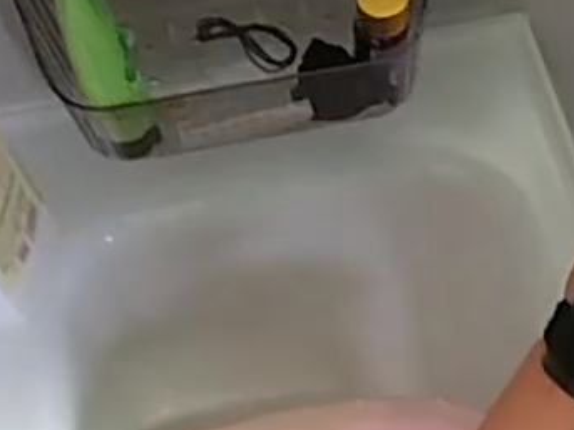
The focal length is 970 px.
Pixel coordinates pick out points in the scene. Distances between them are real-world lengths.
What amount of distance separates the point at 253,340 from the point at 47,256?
0.152 meters

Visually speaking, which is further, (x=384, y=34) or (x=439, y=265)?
(x=439, y=265)

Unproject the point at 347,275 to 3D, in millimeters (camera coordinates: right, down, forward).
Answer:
(42, 42, 671)

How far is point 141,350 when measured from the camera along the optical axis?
674mm

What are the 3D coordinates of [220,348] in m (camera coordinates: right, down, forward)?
(-0.046, 0.094, 0.686)

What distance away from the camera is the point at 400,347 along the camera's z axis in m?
0.702

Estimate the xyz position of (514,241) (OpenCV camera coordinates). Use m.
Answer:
(0.160, 0.019, 0.671)

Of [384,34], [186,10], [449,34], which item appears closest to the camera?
[384,34]

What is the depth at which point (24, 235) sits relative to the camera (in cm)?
59.0

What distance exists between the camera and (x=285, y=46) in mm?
607

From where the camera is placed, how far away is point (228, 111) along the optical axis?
1.833ft

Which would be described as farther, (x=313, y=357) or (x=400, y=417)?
(x=313, y=357)

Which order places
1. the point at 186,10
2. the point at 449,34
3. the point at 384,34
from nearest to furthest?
1. the point at 384,34
2. the point at 186,10
3. the point at 449,34

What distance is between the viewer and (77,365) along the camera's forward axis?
66.8cm

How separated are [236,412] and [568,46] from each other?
37.5cm

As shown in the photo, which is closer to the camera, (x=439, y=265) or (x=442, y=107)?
(x=439, y=265)

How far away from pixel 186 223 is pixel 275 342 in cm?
10.9

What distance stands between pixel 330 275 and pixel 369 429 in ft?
0.459

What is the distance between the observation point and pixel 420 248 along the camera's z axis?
0.666 metres

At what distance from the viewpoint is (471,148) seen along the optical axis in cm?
77.5

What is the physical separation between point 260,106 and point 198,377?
22.9cm

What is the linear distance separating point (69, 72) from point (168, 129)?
0.068 meters

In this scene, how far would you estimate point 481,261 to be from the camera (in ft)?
2.207
